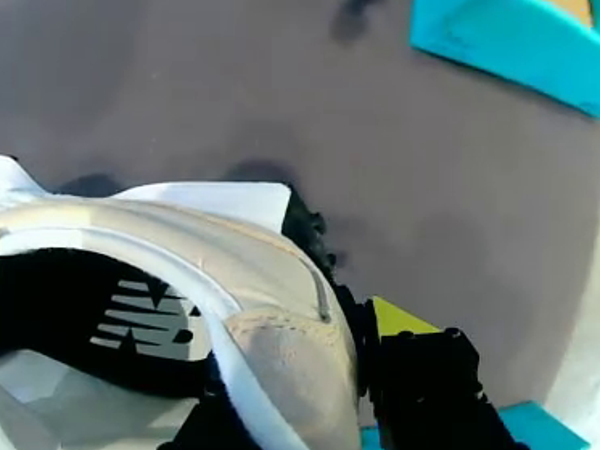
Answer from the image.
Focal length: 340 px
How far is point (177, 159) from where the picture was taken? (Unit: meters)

0.266 meters

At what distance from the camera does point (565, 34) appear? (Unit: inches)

6.1 inches

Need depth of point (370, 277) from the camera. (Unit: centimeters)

30.0 centimeters

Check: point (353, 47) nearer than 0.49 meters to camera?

Yes

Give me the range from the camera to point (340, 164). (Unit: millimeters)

279 millimeters

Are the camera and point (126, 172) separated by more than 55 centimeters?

No

